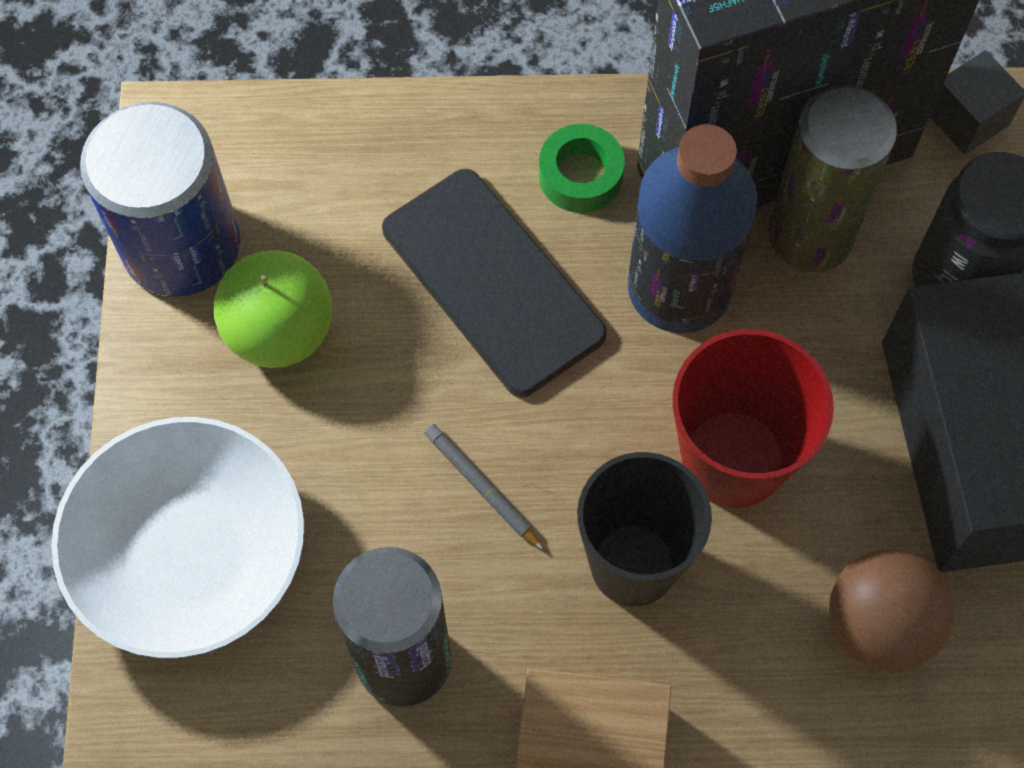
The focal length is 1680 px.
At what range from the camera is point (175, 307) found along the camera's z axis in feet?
3.350

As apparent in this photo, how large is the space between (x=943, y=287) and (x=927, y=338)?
3.3cm

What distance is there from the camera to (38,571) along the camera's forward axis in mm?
1903

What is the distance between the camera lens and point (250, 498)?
96.4 centimetres

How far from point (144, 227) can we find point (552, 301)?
0.245 m

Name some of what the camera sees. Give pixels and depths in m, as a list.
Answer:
- pen (481, 484): 0.967 m
- jar (976, 224): 0.921 m

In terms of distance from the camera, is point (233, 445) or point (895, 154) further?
point (895, 154)

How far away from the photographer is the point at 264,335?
95.5 cm

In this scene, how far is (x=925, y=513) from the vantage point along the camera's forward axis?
3.162ft

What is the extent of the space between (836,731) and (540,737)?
0.563ft

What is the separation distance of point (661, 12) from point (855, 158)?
0.131 m

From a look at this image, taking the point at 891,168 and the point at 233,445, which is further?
the point at 891,168

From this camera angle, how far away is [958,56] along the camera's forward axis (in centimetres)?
216.3

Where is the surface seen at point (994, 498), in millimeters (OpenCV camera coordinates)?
(256, 61, 890)

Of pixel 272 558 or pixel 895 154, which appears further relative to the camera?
pixel 895 154

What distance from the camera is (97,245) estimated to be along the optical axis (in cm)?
206.3

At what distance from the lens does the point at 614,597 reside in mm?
935

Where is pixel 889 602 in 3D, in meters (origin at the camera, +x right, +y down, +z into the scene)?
(0.198, 0.115, 0.881)
